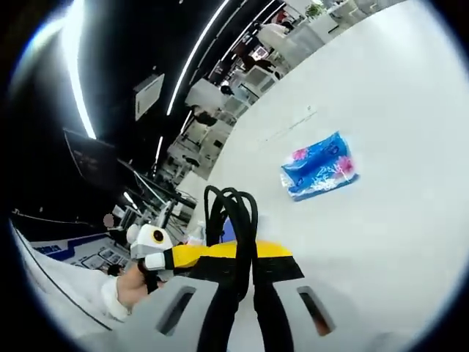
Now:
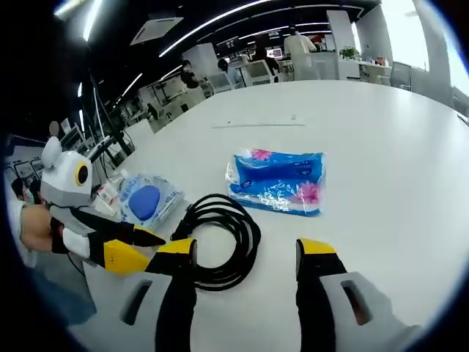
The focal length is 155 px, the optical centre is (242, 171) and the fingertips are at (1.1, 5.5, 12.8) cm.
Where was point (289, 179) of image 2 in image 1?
[326, 162]
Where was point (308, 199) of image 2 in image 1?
[346, 170]
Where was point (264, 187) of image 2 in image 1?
[312, 177]
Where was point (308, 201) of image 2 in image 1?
[347, 171]
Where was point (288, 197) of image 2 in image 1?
[332, 176]
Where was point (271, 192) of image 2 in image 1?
[319, 179]
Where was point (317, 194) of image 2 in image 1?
[351, 163]
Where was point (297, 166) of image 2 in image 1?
[327, 150]
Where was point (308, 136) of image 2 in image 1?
[326, 117]
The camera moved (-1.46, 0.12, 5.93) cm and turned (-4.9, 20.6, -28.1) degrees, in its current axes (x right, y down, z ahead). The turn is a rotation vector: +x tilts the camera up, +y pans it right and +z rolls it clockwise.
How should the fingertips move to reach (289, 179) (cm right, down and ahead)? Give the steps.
In image 1: (326, 162)
Lens distortion: too large to triangulate
Depth ≈ 20.0 cm
Right of the camera ≈ 6.2 cm
Down from the camera ≈ 1.1 cm
From the fingertips = (right, down, depth) - fingertips = (6.2, 1.1, 20.0) - (1.1, 5.5, 12.8) = (5.1, -4.4, 7.2) cm
Is that point where the fingertips would close? no
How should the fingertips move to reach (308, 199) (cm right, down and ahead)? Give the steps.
In image 1: (346, 170)
Lens distortion: too large to triangulate
Depth ≈ 17.4 cm
Right of the camera ≈ 8.0 cm
Down from the camera ≈ 3.4 cm
From the fingertips = (right, down, depth) - fingertips = (8.0, 3.4, 17.4) - (1.1, 5.5, 12.8) = (6.9, -2.1, 4.6) cm
Is that point where the fingertips would close? no
